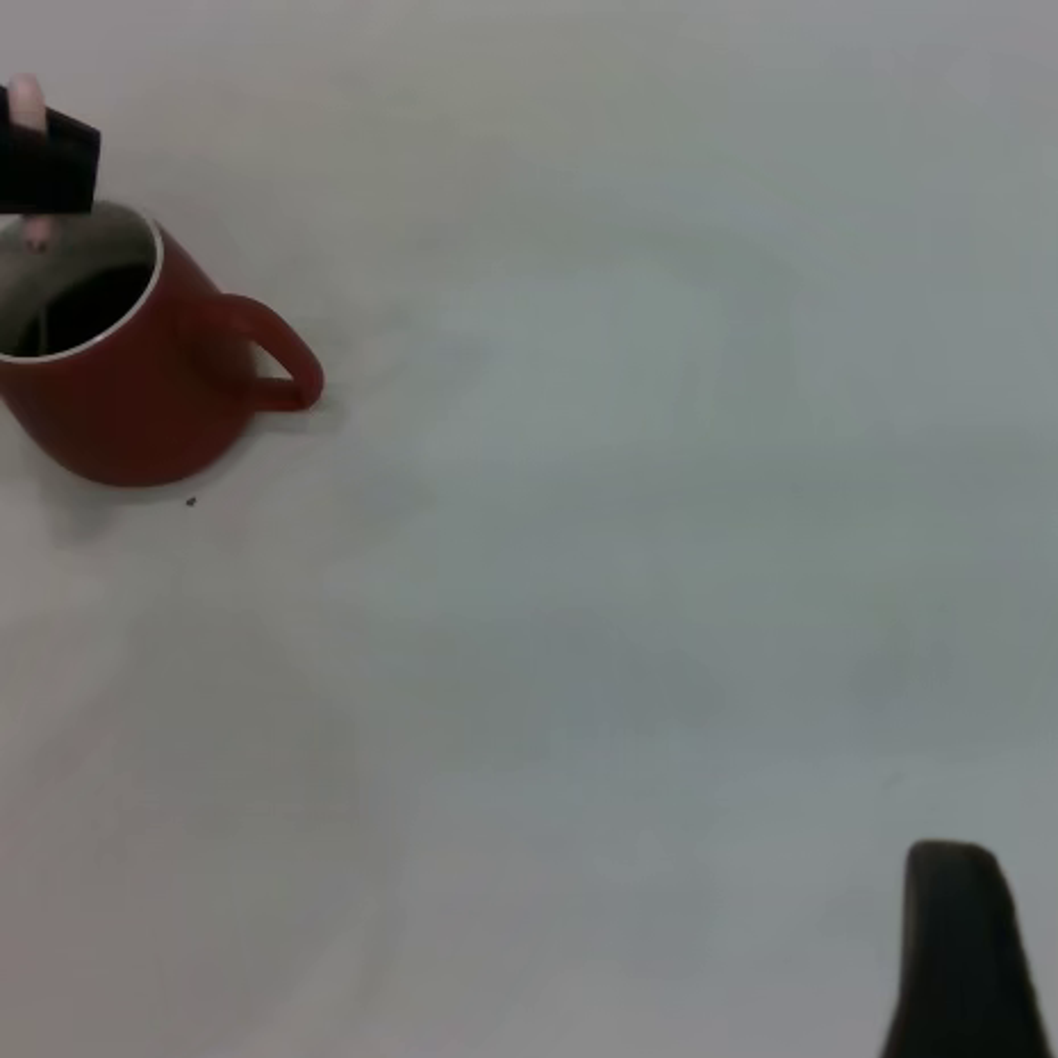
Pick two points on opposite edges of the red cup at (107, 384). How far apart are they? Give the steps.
Actual span ≈ 10.0 cm
Endpoints: (53, 457), (197, 264)
Span in the image = sqrt((197 - 53)^2 + (457 - 264)^2) = 241 px
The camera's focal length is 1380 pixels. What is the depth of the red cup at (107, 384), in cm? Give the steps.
Depth = focal length * actual span / span in the image = 1380 * 10.0 / 241 = 57.3 cm
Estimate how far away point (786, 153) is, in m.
0.667
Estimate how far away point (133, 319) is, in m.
0.518
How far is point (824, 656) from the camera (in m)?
0.532
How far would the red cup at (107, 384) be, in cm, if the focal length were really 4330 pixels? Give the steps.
Depth = focal length * actual span / span in the image = 4330 * 10.0 / 241 = 179.7 cm
